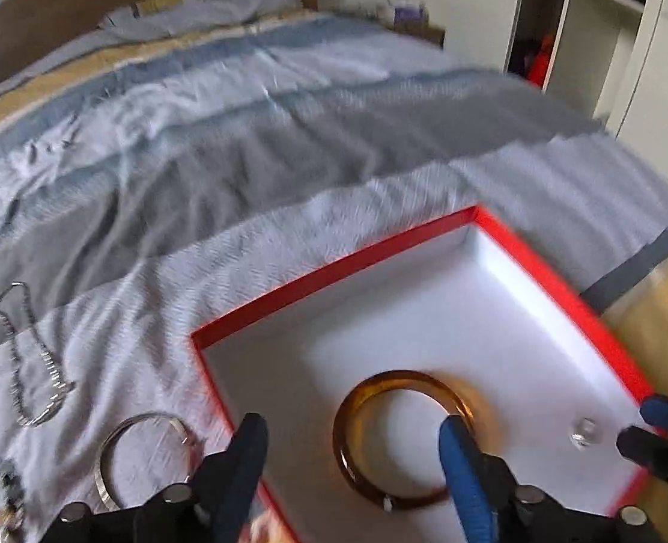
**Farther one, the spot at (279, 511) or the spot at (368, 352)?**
The spot at (368, 352)

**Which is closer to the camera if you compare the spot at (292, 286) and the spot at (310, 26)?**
The spot at (292, 286)

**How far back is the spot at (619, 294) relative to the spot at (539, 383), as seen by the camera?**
4.1 cm

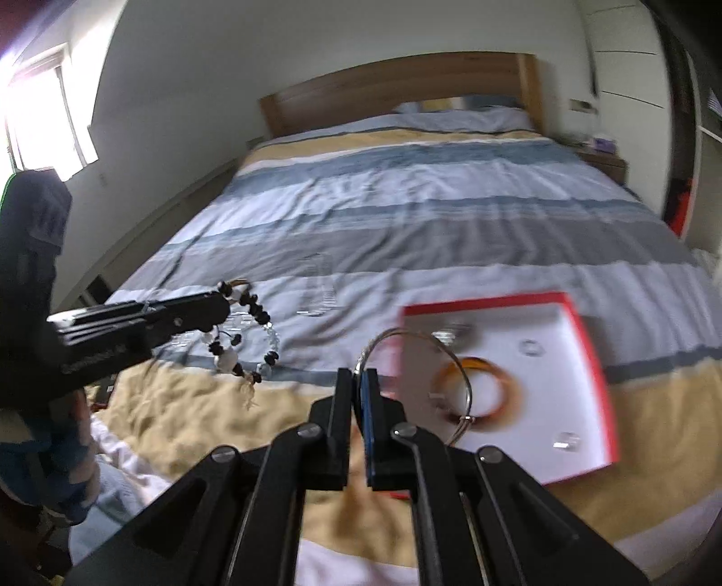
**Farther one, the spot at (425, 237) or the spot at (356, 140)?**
The spot at (356, 140)

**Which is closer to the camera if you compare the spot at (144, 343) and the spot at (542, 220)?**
The spot at (144, 343)

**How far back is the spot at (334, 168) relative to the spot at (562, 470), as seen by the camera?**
85.4 cm

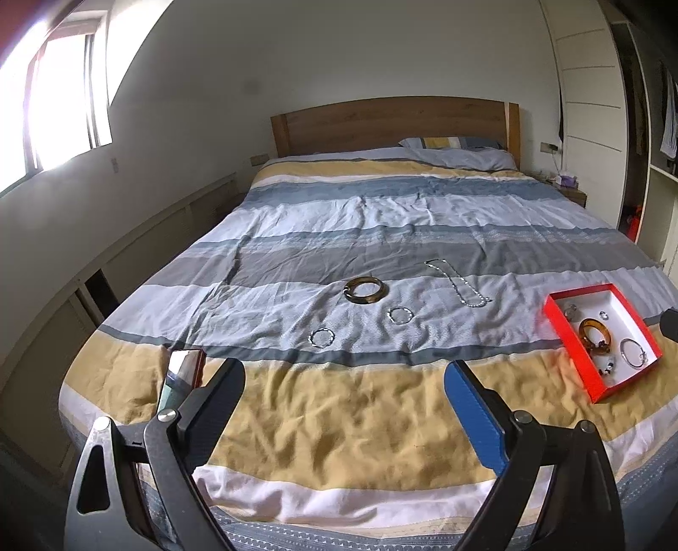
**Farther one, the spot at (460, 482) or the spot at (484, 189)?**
The spot at (484, 189)

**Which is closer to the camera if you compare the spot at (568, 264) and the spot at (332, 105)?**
The spot at (568, 264)

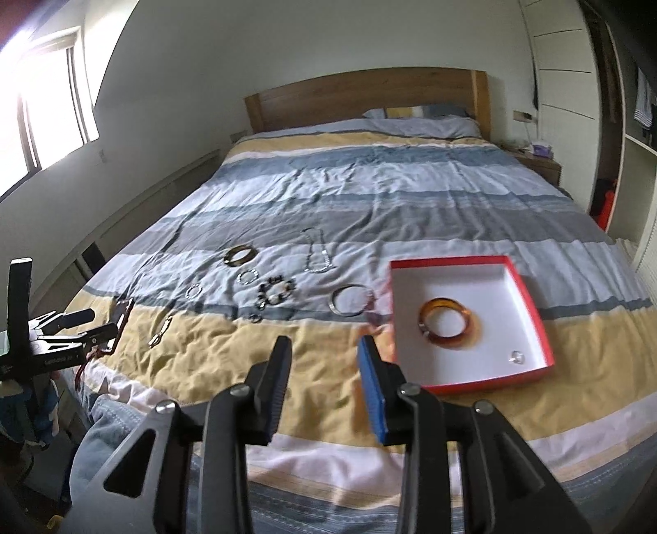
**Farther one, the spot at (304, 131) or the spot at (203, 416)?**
The spot at (304, 131)

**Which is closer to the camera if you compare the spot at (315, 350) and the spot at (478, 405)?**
The spot at (478, 405)

